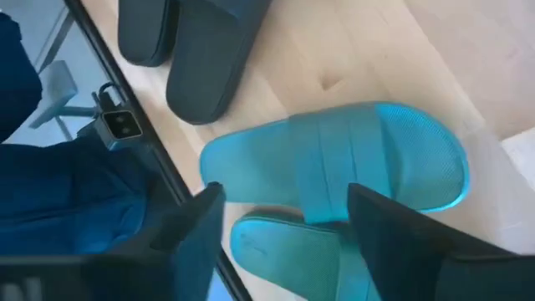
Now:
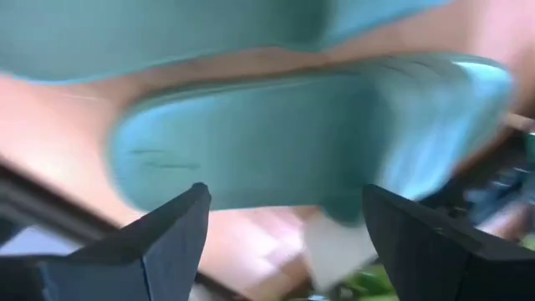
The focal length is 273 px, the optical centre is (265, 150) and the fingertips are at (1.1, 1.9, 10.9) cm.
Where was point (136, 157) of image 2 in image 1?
[242, 238]
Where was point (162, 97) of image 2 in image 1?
[260, 217]
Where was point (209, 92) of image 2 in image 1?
[279, 222]
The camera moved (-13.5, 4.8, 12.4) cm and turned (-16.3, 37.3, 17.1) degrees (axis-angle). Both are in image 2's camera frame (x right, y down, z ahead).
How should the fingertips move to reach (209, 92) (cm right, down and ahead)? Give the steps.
Match in image 1: (279, 222)
Lens distortion: small
Without the rotation = (279, 222) rotated by (16.3, -37.3, -17.1) degrees = (97, 168)
Parallax in x = 97 - 209 = -112 px
Pixels from centre = 97 - 265 = -168 px
Depth = (focal length * move right - pixels from centre * move ahead) / parallax = (273 * (-13.5) - (-168) * 12.4) / (-112) = (-3685.5 - (-2083.2)) / (-112) = -1602.3 / (-112) = 14.3 cm
Right of the camera = (x - centre x) * depth / focal length = (209 - 265) * 14.3 / 273 = -2.9 cm
Down from the camera = (y - centre y) * depth / focal length = (92 - 150) * 14.3 / 273 = -3.0 cm
From the fingertips = (right, down, depth) - fingertips = (-2.9, -3.0, 14.3) - (1.1, 1.9, 10.9) = (-4.0, -4.9, 3.4) cm
If I closed now, would that point be between the fingertips? no
